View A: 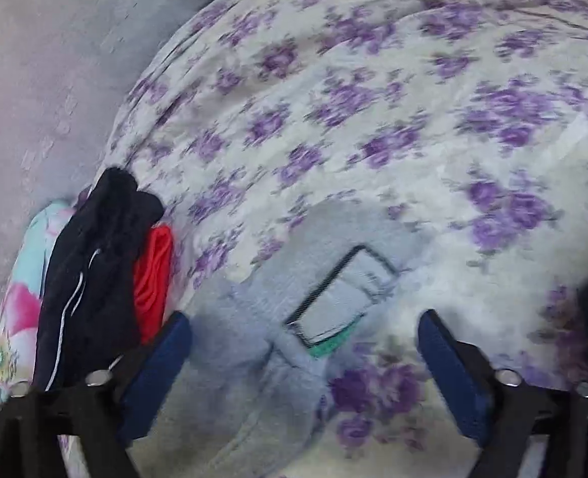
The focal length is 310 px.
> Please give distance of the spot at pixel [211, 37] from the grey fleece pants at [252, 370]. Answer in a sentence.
The actual distance between the spot at pixel [211, 37] and the grey fleece pants at [252, 370] is close to 41 centimeters.
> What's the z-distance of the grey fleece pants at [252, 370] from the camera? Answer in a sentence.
The photo places the grey fleece pants at [252, 370] at a depth of 13 centimeters.
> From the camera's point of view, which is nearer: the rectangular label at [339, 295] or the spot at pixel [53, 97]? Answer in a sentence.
Between the rectangular label at [339, 295] and the spot at pixel [53, 97], the lens is nearest to the rectangular label at [339, 295].
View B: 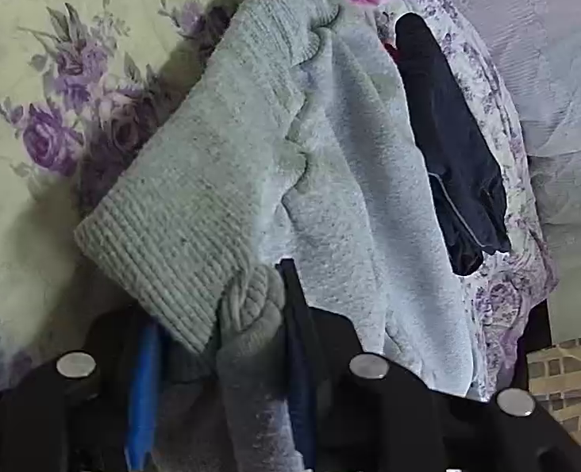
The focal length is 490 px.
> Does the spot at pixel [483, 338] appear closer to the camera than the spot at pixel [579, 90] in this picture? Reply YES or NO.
NO.
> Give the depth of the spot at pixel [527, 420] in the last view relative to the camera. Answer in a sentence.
The estimated depth of the spot at pixel [527, 420] in the last view from the camera is 7 centimeters.
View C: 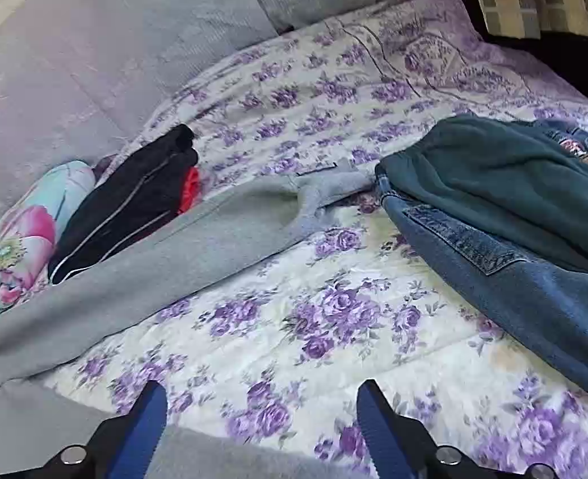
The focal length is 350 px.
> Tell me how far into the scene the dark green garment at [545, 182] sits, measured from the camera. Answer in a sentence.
The estimated depth of the dark green garment at [545, 182] from the camera is 21 centimeters.
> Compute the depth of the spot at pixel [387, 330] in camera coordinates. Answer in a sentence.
The camera's distance to the spot at pixel [387, 330] comes out to 21 centimeters.
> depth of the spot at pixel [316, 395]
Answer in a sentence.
The spot at pixel [316, 395] lies at roughly 19 centimeters from the camera.
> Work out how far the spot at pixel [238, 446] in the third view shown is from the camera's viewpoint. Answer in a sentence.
The camera depth at the spot at pixel [238, 446] in the third view shown is 17 centimeters.
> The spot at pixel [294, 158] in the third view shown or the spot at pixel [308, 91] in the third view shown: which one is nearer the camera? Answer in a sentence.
Between the spot at pixel [294, 158] in the third view shown and the spot at pixel [308, 91] in the third view shown, the one that comes first in depth is the spot at pixel [294, 158] in the third view shown.
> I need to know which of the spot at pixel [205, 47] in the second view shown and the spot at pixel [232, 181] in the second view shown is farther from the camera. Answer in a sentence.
Depth comparison of the spot at pixel [205, 47] in the second view shown and the spot at pixel [232, 181] in the second view shown: the farther is the spot at pixel [205, 47] in the second view shown.
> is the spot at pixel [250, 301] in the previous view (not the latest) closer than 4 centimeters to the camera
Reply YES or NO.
NO.
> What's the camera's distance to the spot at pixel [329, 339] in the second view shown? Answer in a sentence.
The distance between the lens and the spot at pixel [329, 339] in the second view shown is 9 centimeters.
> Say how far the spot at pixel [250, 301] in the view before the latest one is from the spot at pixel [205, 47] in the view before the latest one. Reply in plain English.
Straight-line distance, the spot at pixel [250, 301] in the view before the latest one to the spot at pixel [205, 47] in the view before the latest one: 13 centimeters.
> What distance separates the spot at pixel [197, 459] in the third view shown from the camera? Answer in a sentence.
The estimated depth of the spot at pixel [197, 459] in the third view shown from the camera is 17 centimeters.
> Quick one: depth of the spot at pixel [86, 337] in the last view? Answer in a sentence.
The z-distance from the camera to the spot at pixel [86, 337] in the last view is 32 centimeters.
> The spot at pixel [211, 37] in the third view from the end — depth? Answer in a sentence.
The spot at pixel [211, 37] in the third view from the end is at a depth of 35 centimeters.
